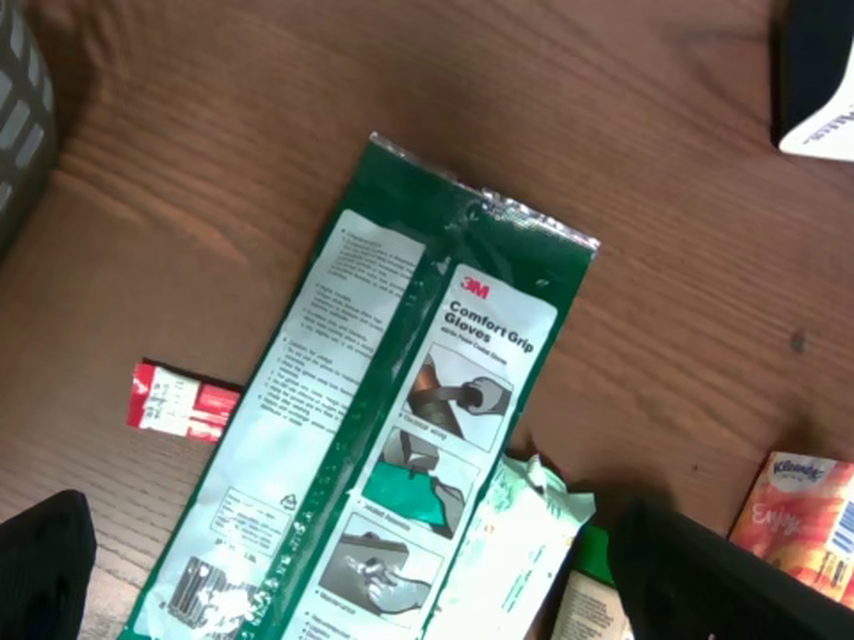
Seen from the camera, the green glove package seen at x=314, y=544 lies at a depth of 28.5 cm.
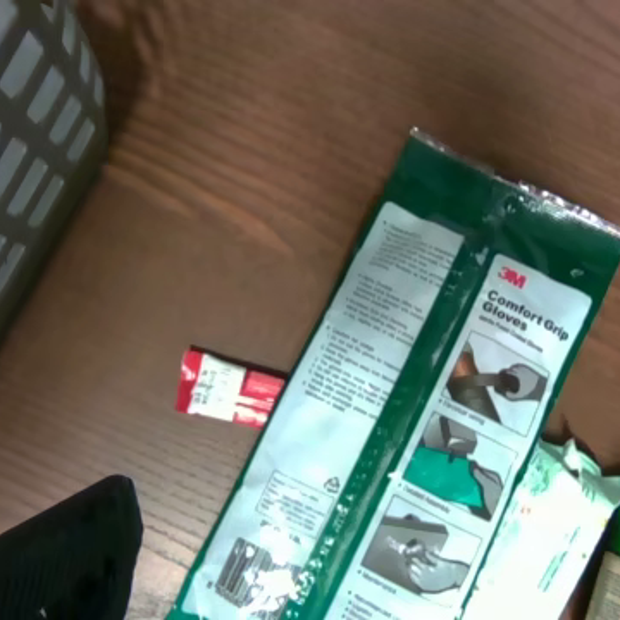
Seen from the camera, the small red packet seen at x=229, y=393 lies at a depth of 30.3 cm.
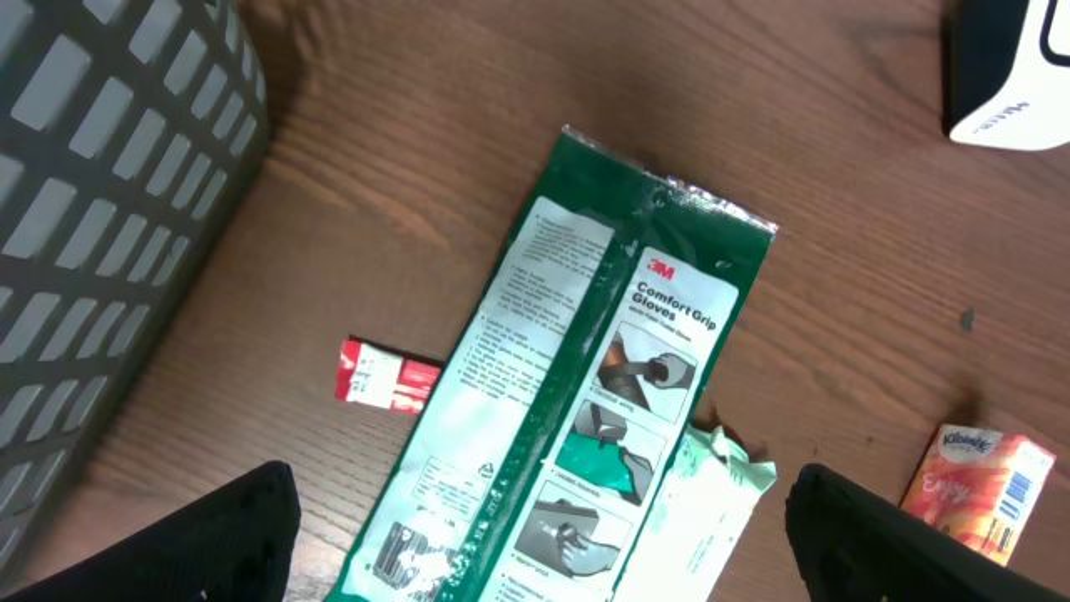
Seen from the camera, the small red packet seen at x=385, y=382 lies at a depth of 30.3 cm.
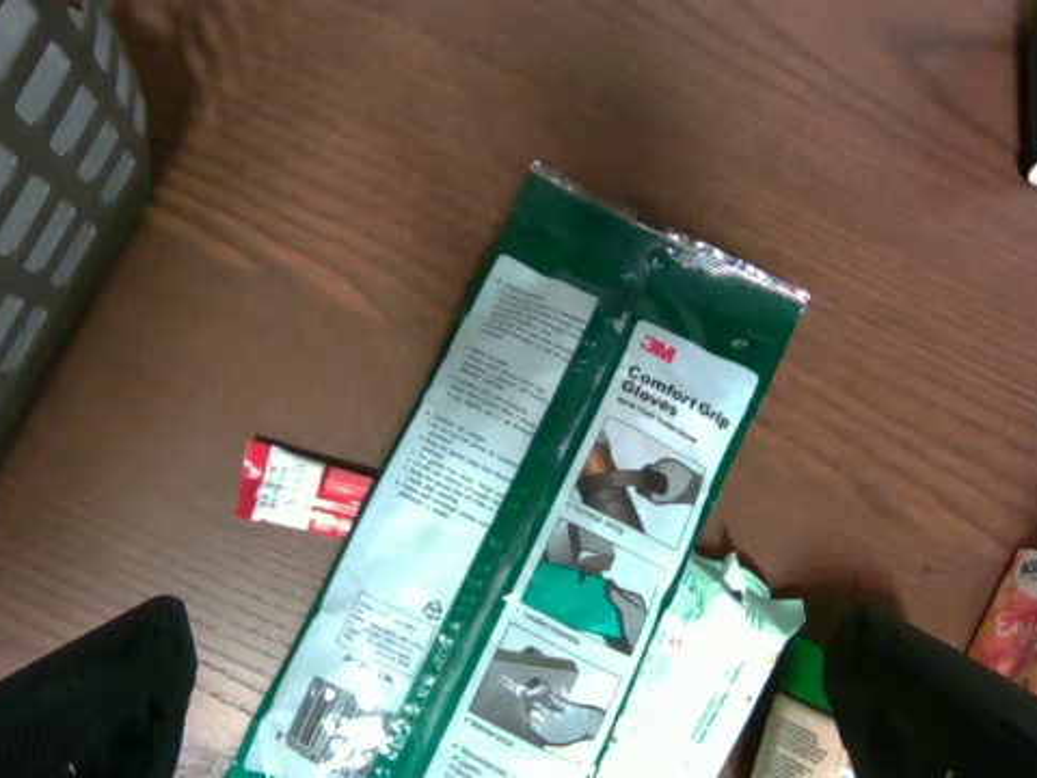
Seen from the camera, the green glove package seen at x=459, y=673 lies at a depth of 28.4 cm.
